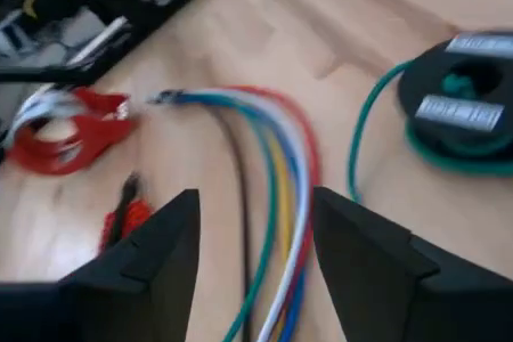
[INFO] distance from fingertips to the black reel at (x=479, y=90): 150 mm.
